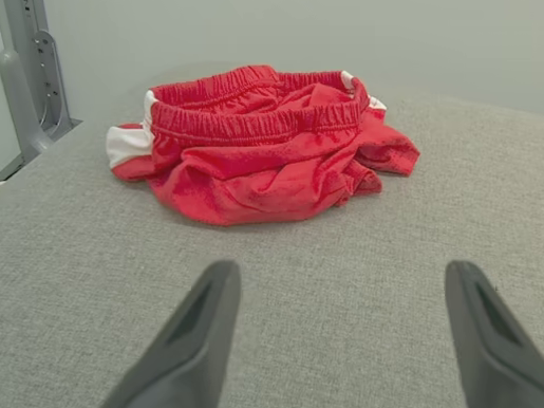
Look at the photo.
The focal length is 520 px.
(1) What is the maximum extent of the garment? Give it in mm. Number only.
Solution: 201
